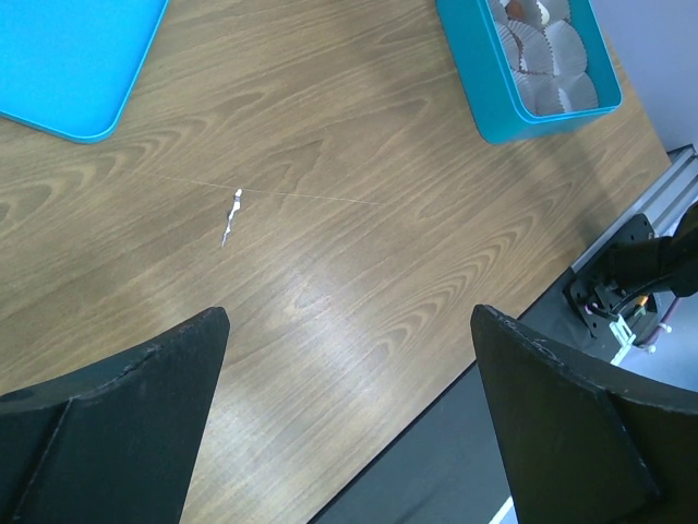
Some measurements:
Which side of centre would the teal box @ 503,119 appear on in a copy of this photo wrongly mirrored left-to-right once, left or right?
left
When packing items in order from the camera's right side to its left side, would the gripper be packed after the small white scrap @ 238,193?
no
